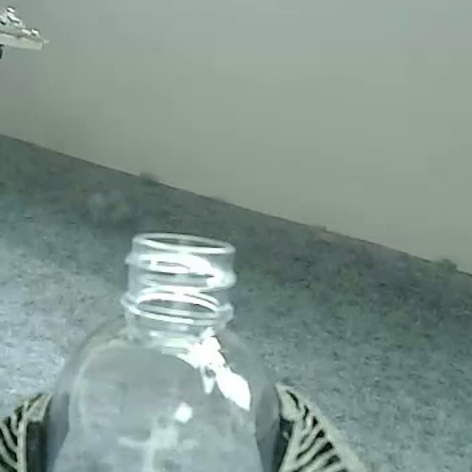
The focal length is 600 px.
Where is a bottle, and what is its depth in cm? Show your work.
Position in the image: (164, 414)
Opposite edges: (49, 416), (277, 434)
Span in pixels = √((277 - 49)² + (434 - 416)²) = 229 px
Physical span ≈ 4.4 cm
Depth = focal length · physical span / span in pixels = 600 · 4.4 / 229 = 11.5 cm
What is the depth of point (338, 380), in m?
0.328
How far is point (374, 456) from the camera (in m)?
0.285
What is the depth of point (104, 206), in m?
0.475
